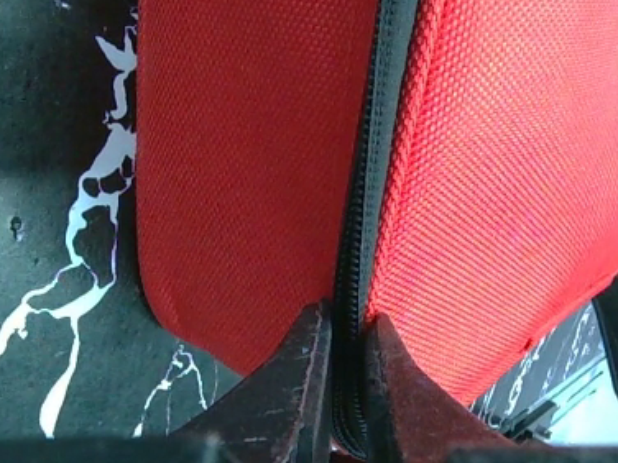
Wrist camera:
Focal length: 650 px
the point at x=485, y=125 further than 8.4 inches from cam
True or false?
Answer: false
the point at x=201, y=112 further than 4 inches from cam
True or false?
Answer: true
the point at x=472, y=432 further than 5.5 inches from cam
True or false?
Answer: false
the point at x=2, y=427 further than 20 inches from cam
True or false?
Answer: false
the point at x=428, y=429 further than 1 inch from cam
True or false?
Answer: true
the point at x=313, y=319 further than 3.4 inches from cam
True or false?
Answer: true
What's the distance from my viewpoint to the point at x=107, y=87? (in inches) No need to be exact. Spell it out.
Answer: seven inches
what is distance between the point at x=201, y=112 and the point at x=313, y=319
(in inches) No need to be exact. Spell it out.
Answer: two inches
